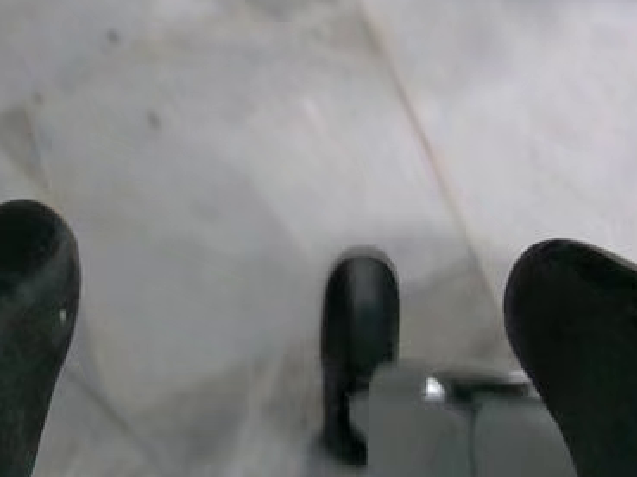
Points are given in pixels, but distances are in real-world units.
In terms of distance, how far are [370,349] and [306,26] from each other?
305mm

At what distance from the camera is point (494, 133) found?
677 millimetres

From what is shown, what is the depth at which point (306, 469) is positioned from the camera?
634 millimetres

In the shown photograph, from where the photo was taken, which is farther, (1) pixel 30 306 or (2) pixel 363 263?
(2) pixel 363 263

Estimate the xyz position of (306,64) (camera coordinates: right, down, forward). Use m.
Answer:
(-0.011, -0.163, 0.659)

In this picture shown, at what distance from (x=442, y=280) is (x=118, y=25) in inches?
15.21

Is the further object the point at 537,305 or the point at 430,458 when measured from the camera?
the point at 430,458

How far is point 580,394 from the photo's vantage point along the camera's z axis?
88mm

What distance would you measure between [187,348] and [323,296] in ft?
0.434

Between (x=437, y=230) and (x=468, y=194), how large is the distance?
1.80 inches

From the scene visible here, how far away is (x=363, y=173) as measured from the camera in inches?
25.91

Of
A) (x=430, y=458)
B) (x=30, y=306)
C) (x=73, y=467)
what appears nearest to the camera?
(x=30, y=306)

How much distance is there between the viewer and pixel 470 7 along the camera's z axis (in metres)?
0.682

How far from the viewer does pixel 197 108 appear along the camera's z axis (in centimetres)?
64.5

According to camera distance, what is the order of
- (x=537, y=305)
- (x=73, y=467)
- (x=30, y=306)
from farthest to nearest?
(x=73, y=467) → (x=537, y=305) → (x=30, y=306)

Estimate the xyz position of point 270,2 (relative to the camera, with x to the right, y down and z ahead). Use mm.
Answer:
(-45, -224, 659)

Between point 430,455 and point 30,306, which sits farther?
point 430,455

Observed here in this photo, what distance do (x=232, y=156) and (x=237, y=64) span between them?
0.088 metres

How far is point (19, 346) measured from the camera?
7.3 centimetres

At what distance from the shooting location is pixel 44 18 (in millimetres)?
636

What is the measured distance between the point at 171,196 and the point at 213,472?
25.1 centimetres

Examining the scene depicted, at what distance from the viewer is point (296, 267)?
2.114 ft

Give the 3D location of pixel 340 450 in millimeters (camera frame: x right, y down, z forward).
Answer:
(19, 187, 628)
